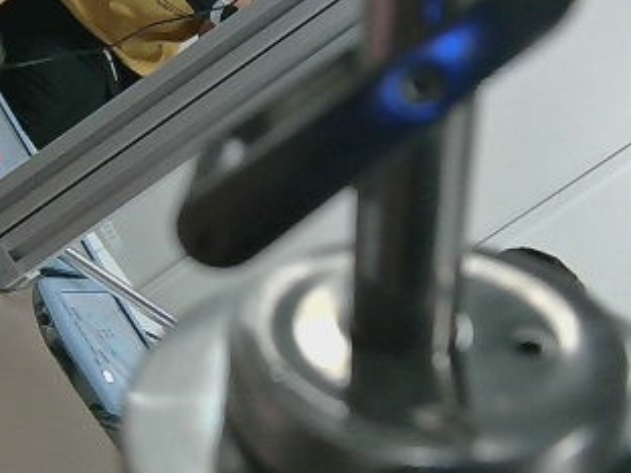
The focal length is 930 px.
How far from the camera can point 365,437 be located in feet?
0.400

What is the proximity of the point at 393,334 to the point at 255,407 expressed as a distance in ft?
0.075

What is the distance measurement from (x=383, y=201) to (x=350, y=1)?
0.486m

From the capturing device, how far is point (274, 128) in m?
0.130

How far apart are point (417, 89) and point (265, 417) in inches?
1.93

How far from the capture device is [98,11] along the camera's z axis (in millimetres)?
1622

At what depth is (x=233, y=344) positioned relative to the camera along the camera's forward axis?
0.143 meters

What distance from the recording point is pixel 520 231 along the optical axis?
2.587 m

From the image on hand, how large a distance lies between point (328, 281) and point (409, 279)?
0.020 m

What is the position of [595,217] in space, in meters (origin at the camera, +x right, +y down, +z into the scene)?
(0.761, -0.052, 2.581)

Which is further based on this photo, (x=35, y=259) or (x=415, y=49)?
(x=35, y=259)

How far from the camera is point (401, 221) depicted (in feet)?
0.432

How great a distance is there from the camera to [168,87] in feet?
1.956

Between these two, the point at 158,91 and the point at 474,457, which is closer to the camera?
the point at 474,457

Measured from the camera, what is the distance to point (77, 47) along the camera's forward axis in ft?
5.282

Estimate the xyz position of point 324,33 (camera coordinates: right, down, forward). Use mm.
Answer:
(6, -129, 594)

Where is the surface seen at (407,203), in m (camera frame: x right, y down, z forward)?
(0.013, -0.005, 0.131)

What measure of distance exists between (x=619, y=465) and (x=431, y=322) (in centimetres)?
3.2

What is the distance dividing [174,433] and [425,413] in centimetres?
3.8

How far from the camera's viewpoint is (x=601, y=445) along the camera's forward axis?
4.97 inches
